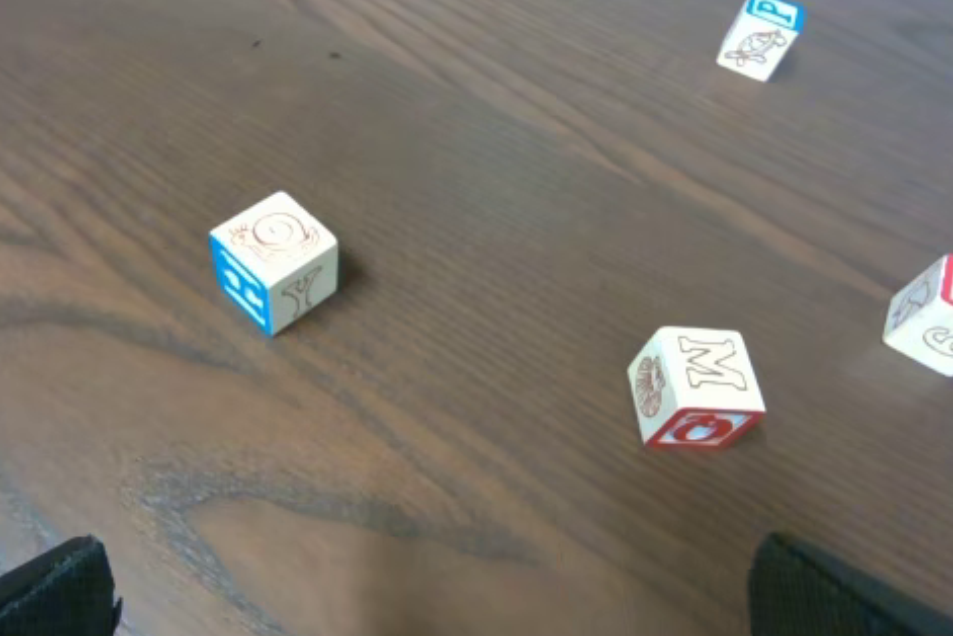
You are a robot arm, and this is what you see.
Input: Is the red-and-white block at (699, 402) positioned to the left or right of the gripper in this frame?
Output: Right
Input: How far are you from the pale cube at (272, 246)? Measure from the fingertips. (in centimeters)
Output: 14.2 centimeters
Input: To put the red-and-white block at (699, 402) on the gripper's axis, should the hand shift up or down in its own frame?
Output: Down
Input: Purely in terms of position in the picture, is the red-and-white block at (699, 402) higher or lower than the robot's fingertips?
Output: Higher
